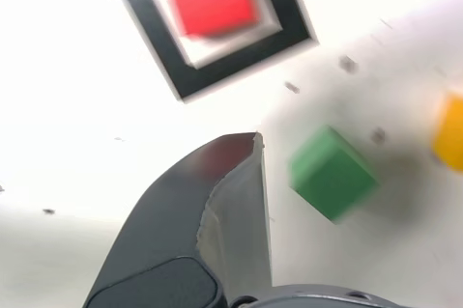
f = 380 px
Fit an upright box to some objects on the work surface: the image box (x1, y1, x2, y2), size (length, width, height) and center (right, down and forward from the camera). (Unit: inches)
- green cube: [291, 127, 377, 220]; [1.7, 1.6, 1.6]; [2.6, 0.4, 9.8] in

